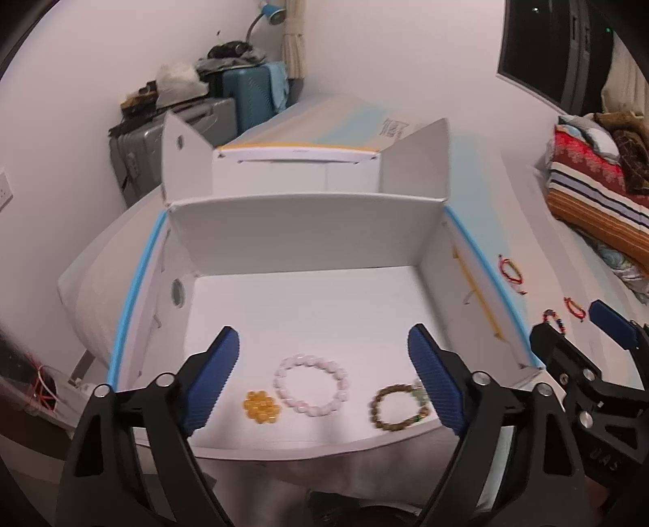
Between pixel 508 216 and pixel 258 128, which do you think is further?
pixel 258 128

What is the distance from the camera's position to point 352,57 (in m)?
0.897

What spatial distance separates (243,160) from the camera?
433 mm

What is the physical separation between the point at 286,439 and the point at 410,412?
5.13 inches

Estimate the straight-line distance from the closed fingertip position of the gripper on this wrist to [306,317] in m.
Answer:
0.166

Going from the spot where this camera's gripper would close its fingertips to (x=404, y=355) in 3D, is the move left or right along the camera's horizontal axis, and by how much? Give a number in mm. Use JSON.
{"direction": "right", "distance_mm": 95}

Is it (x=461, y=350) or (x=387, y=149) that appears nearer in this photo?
(x=461, y=350)

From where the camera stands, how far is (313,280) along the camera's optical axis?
1.084 ft

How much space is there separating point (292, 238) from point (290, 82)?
1.248 meters

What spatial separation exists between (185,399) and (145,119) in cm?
84.2

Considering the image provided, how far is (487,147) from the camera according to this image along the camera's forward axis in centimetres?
91.5

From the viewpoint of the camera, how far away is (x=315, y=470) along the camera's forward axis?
0.182 m

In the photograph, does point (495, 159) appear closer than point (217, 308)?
No

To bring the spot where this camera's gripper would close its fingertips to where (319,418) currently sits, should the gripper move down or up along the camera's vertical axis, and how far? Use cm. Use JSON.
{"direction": "down", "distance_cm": 11.7}

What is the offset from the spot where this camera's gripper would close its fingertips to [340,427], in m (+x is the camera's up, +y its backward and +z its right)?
(-0.125, -0.079, 0.017)

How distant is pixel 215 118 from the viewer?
0.701 metres

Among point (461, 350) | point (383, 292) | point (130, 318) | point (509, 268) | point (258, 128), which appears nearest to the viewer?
point (130, 318)

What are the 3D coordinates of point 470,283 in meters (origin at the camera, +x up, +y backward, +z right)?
(-0.019, -0.241, 0.163)

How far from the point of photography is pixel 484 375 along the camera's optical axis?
68 mm

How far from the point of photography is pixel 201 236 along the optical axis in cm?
26.5

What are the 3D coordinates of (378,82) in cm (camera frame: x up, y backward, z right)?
(89.9, -95.8, 27.1)

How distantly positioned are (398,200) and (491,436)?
26.1 centimetres

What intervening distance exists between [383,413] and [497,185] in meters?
0.850

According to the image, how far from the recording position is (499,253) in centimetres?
42.3

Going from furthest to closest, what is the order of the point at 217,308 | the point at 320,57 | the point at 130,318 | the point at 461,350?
the point at 320,57 → the point at 217,308 → the point at 461,350 → the point at 130,318

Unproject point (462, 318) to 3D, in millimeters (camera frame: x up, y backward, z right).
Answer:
(-62, -257, 165)

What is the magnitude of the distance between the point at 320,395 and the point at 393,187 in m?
0.368
